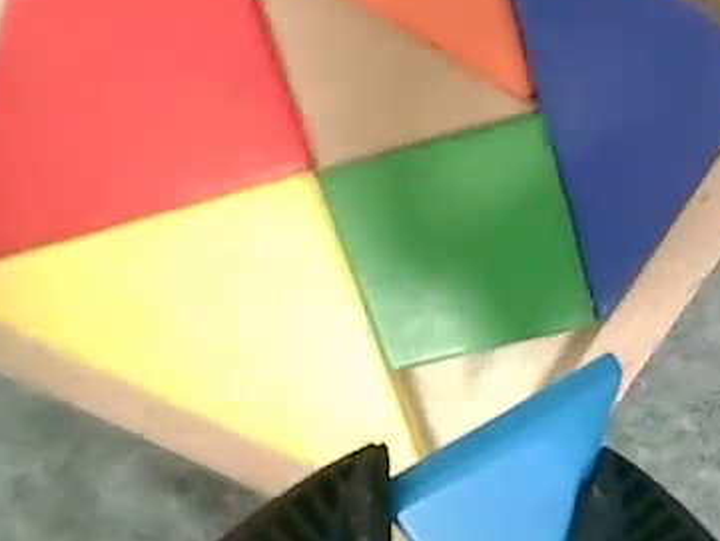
Between the blue triangle at (503, 502) and the spot at pixel (142, 114), what's closest to the camera? Use a full sentence.
Between the blue triangle at (503, 502) and the spot at pixel (142, 114), the one more in the foreground is the blue triangle at (503, 502).
distance from the spot at pixel (361, 186) to the blue triangle at (503, 502)? Use a full sentence.
Measured point to point, the spot at pixel (361, 186) and the blue triangle at (503, 502) are 57mm apart.
Camera distance of the spot at pixel (312, 386)? Use a full sentence.
The spot at pixel (312, 386) is at a depth of 160mm.
Estimate how far the spot at pixel (711, 192) lies from the spot at pixel (140, 142) in the physical scene. Use a full sentence.
The straight-line distance between the spot at pixel (140, 142) and the spot at pixel (711, 192) is 89mm.
